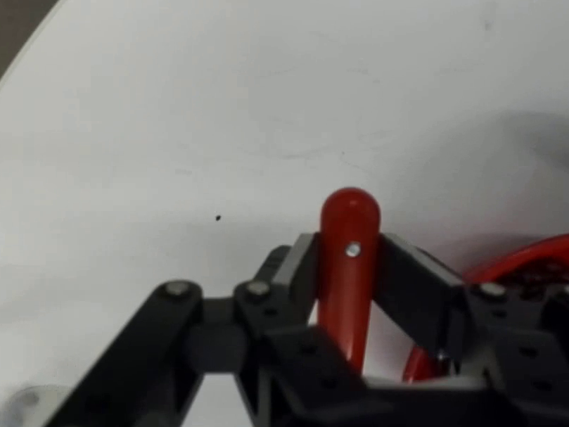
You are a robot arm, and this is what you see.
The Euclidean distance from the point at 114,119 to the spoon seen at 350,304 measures 15.6 cm.
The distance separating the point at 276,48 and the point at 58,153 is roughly 12.0 cm.
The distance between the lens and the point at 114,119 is 25.0 cm.
